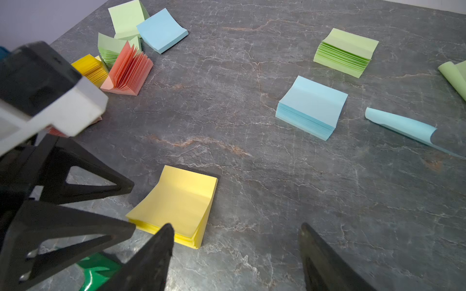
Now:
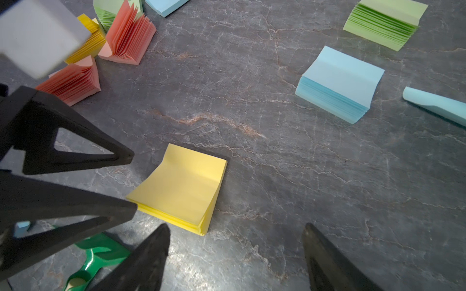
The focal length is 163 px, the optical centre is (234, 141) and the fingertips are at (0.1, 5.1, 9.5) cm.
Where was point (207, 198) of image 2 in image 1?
[199, 212]
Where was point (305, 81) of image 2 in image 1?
[281, 106]
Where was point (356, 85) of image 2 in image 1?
[324, 109]
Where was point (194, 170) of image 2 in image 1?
[187, 189]
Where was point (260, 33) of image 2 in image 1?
[244, 65]
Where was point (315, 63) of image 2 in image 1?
[291, 90]
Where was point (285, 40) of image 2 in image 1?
[265, 71]
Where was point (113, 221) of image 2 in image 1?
[115, 239]
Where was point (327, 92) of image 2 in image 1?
[300, 115]
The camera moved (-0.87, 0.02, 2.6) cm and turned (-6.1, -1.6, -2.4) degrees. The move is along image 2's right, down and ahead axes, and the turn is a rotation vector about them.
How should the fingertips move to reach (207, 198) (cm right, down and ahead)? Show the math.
In image 1: (199, 212)
Lens distortion: small
With the camera's turn undone = (199, 212) rotated by (6.1, 1.6, 2.4) degrees = (203, 191)
Parallax in y = 191 - 198 = -7 px, too small to triangulate
Estimated depth ≈ 16.5 cm
Right of the camera ≈ -2.7 cm
Down from the camera ≈ 5.3 cm
From the fingertips = (right, down, depth) - fingertips = (-2.7, 5.3, 16.5) - (0.1, 5.1, 9.5) = (-2.8, 0.2, 7.0) cm
Between the fingers? no
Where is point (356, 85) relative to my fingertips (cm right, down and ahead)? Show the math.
In image 1: (324, 109)
Lens distortion: small
With the camera's turn undone = (324, 109) rotated by (6.1, 1.6, 2.4) degrees = (334, 94)
Parallax in x = 334 - 356 = -22 px
Pixels from centre = 334 - 234 = 100 px
Depth = (focal length · move right - pixels from centre · move ahead) / parallax = (163 · (-0.87) - 100 · 2.6) / (-22) = (-141.81 - 260) / (-22) = -401.81 / (-22) = 18.3 cm
Right of the camera ≈ 13.8 cm
Down from the camera ≈ -5.8 cm
From the fingertips = (right, down, depth) - fingertips = (13.8, -5.8, 18.3) - (0.1, 5.1, 9.5) = (13.7, -10.9, 8.8) cm
Between the fingers? no
